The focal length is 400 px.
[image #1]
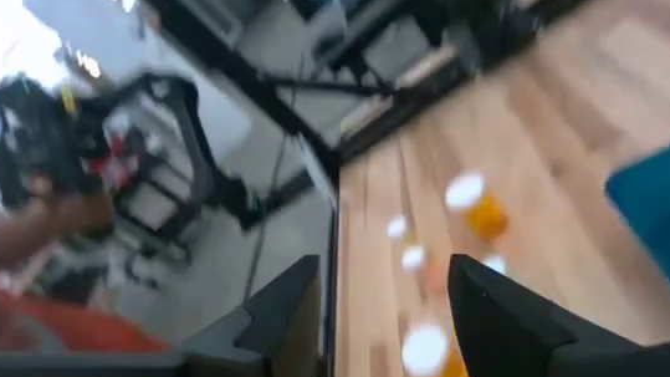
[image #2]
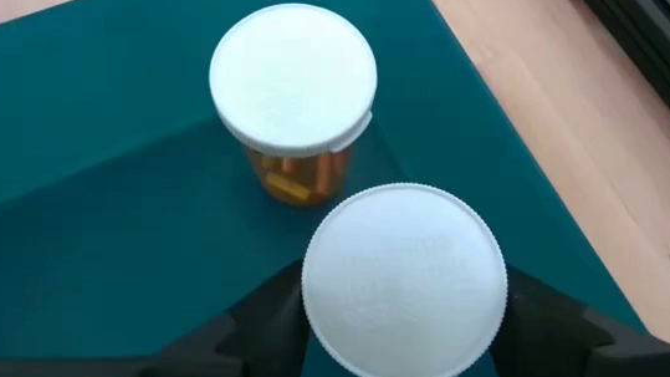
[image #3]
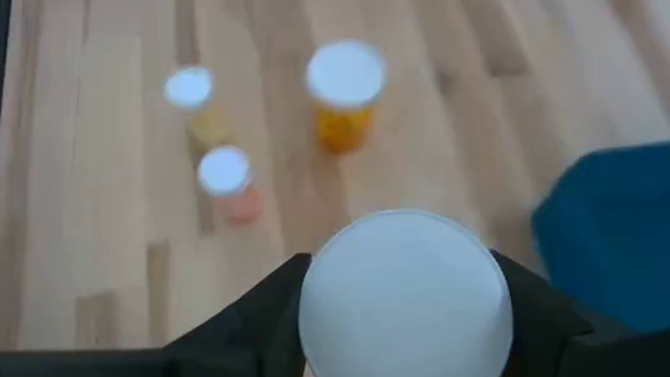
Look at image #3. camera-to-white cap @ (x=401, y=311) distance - 7.9 cm
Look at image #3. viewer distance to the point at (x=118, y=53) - 31.7 cm
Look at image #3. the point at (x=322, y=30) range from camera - 33.1 cm
